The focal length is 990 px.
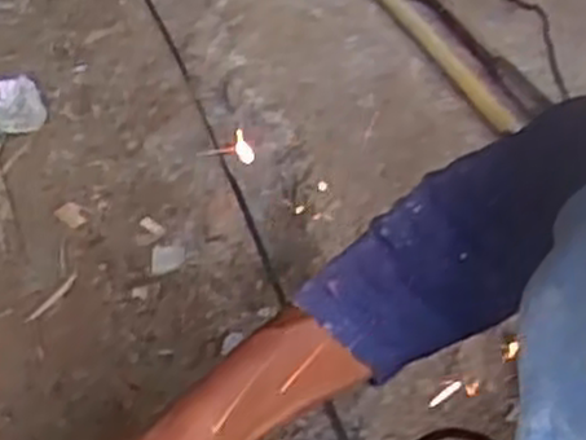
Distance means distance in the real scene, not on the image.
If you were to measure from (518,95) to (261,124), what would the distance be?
27.0cm

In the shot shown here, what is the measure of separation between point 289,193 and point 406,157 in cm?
12.8

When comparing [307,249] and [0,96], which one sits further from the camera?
[0,96]

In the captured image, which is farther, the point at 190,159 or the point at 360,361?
the point at 190,159

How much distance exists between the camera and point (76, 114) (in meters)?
1.10

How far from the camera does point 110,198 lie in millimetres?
990

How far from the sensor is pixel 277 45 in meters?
1.09

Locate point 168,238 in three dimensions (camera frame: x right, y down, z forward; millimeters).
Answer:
(-118, 18, 940)

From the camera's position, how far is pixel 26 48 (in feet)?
3.94

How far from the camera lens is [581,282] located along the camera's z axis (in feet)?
0.90

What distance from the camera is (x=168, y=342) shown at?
0.86 m

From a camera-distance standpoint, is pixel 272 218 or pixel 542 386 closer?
pixel 542 386

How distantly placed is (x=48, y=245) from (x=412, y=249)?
20.99 inches

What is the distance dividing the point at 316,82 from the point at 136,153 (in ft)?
0.67

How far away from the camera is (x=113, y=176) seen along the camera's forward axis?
3.312 ft

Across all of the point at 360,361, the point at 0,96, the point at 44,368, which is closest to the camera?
the point at 360,361

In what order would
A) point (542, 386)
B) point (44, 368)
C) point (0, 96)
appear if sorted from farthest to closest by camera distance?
point (0, 96) → point (44, 368) → point (542, 386)

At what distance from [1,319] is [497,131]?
0.52 m

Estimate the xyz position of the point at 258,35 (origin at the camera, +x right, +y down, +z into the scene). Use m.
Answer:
(-0.039, -0.206, 1.102)

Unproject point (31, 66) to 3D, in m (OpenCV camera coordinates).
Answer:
(-0.311, -0.183, 1.168)

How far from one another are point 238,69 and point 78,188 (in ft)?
0.70

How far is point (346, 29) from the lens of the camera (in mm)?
1131

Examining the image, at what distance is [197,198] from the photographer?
0.96 meters
